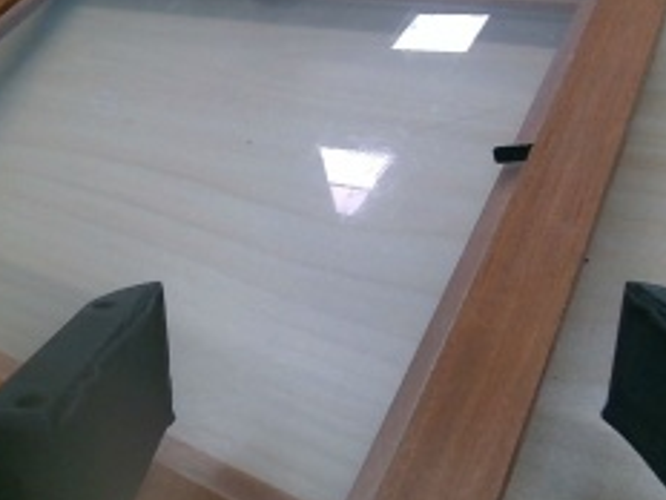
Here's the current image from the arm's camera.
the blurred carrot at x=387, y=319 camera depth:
blurred carrot not found
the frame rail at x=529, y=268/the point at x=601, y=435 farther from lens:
the point at x=601, y=435
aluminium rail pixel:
aluminium rail not found
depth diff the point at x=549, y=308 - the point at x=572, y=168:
-2 cm
